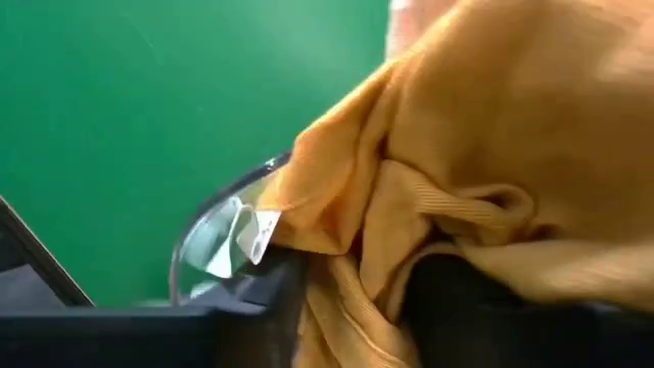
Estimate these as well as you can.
Q: What distance is there between the surface at (471, 190) and the orange-yellow towel seen at (480, 153), in centimetres? A rough figure will do. Leave out the unit.
A: 1
Q: Between the surface at (141, 52) and the surface at (559, 90), which is further from where the shot was taken?
A: surface at (141, 52)
Q: How far back from the lens is the orange-yellow towel seen at (480, 153), in centimetres? A rough figure will do. Leave out the unit.
A: 8
Q: Estimate how far from the lens the surface at (471, 190) is. [centimetres] A rough figure will do. Leave out the unit.
A: 8
Q: Am I right that the surface at (602, 17) is closer to the camera than the surface at (240, 30), or not? Reply YES or NO.
A: YES
